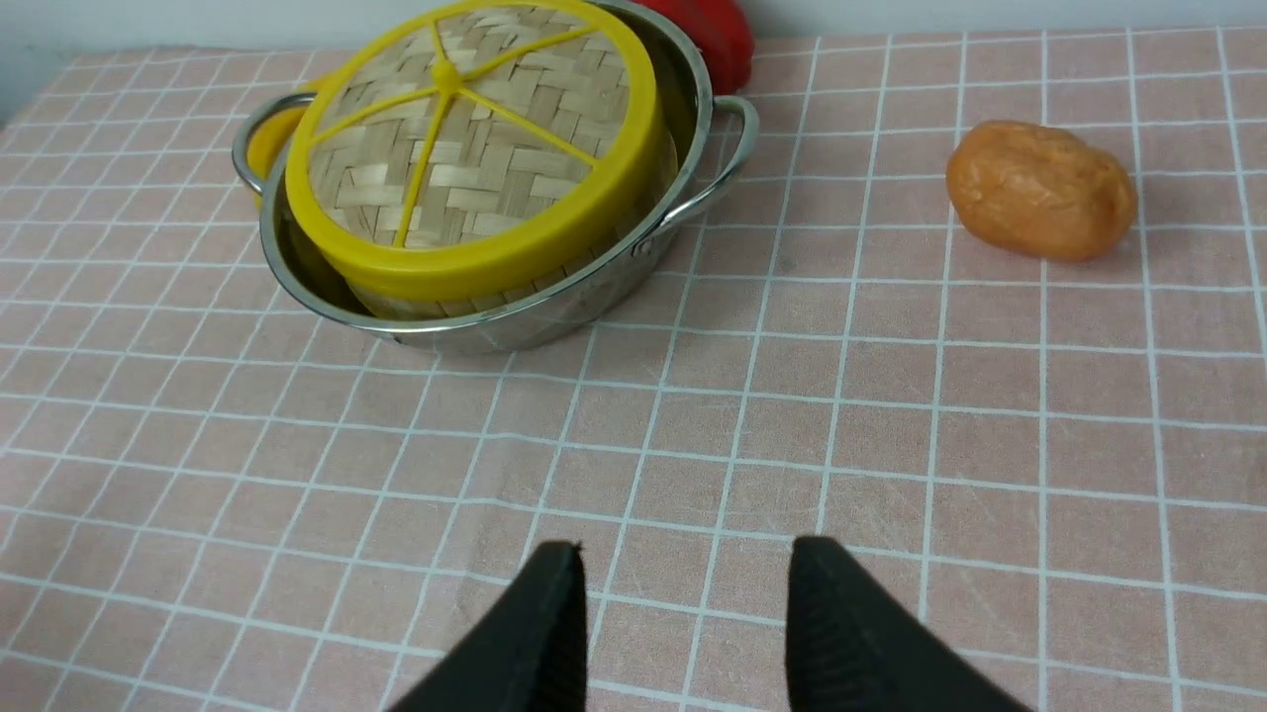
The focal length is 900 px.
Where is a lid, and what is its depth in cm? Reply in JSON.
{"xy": [499, 95], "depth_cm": 50.8}
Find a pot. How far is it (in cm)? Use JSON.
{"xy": [512, 327], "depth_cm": 48.6}
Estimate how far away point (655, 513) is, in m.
0.45
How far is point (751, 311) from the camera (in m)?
0.51
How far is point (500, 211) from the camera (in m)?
0.47
